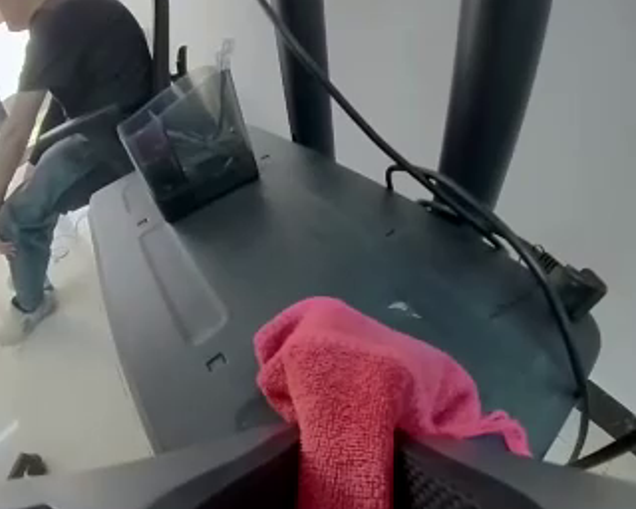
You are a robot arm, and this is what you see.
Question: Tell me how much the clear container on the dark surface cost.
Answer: I can't tell its price from the photo.

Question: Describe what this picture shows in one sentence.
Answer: A gripper holds a pink cloth over a dark gray surface with a clear container and a black cable on it, while a person in a dark shirt sits in the background.

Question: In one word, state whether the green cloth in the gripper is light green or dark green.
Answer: Pink

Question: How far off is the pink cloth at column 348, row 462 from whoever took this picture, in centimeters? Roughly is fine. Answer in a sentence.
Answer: That's 8 centimetres.

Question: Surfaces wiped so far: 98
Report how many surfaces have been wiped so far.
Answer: 98 surfaces

